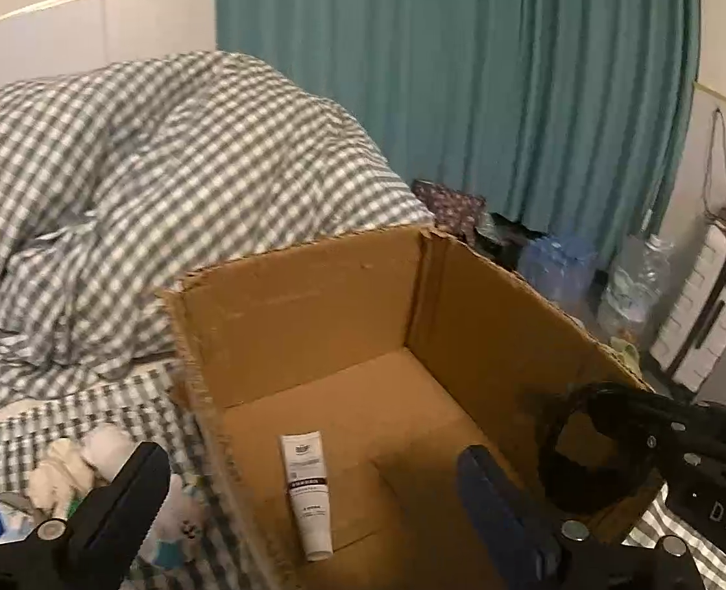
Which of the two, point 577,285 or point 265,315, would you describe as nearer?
point 265,315

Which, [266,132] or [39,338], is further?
[266,132]

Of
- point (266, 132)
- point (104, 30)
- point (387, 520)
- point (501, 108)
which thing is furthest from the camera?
point (501, 108)

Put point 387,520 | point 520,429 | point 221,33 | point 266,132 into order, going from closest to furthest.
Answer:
1. point 387,520
2. point 520,429
3. point 266,132
4. point 221,33

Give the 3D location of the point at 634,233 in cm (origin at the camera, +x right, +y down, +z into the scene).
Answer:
(135.8, -33.8, 164.5)

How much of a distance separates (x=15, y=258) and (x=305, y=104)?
1.252ft

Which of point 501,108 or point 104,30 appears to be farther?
point 501,108

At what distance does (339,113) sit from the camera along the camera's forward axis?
0.552m

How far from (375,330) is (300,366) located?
0.262ft

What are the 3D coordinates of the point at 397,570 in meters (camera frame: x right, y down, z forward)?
(0.030, 0.191, 0.234)

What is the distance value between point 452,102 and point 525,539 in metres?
1.968

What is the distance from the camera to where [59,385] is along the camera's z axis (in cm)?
33.4

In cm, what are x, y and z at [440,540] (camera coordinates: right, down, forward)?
(6.3, 18.0, 25.4)

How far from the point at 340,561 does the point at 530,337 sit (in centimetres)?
21.0

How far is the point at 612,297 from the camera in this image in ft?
4.839

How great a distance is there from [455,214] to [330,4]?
43.57 inches

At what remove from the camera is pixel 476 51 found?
5.300ft

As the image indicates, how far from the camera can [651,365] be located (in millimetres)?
1330

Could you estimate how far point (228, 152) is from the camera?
381 mm

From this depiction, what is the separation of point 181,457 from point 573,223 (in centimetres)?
218.5

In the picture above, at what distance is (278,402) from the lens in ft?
1.144

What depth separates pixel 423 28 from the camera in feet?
4.661

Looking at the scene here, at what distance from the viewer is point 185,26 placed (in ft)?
2.947
